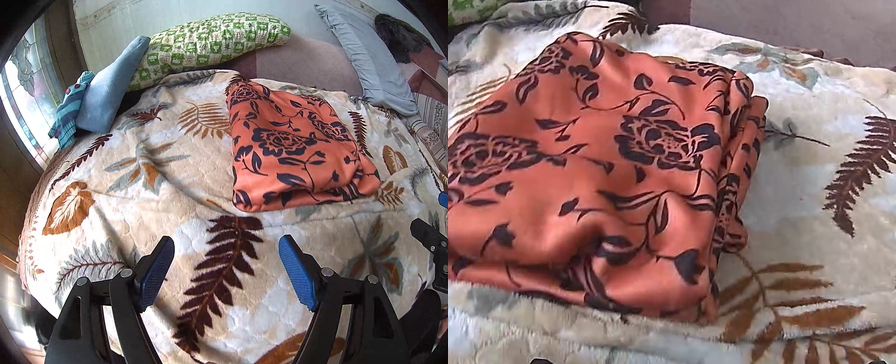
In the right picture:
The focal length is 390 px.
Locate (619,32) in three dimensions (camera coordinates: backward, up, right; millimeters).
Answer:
(-532, 217, -78)

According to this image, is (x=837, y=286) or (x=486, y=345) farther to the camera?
(x=837, y=286)

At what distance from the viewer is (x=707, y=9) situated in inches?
24.04

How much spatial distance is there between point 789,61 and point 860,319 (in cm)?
41.2

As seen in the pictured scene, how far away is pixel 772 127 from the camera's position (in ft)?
1.337

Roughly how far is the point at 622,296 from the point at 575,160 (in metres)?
0.086

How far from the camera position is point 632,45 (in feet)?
1.774

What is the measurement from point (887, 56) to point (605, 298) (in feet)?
1.893

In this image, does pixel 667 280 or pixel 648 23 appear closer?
pixel 667 280

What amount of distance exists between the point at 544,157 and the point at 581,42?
0.190 meters

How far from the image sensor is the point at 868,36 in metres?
0.545

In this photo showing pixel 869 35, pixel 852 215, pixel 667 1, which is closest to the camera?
pixel 852 215

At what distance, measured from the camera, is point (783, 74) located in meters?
0.506

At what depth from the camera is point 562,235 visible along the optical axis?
19.7 centimetres

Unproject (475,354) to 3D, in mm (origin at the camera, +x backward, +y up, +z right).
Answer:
(-203, -99, -125)

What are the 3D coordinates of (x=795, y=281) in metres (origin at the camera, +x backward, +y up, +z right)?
(-0.264, -0.070, 0.088)

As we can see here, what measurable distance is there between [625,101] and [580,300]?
17.9 centimetres

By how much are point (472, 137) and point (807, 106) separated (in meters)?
0.360

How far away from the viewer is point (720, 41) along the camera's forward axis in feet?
1.818

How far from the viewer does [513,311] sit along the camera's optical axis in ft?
0.708

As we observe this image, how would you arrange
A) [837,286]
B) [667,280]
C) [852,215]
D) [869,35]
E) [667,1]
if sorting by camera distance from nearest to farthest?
1. [667,280]
2. [837,286]
3. [852,215]
4. [869,35]
5. [667,1]

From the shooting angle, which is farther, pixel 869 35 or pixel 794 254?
pixel 869 35

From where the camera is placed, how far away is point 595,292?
0.204m
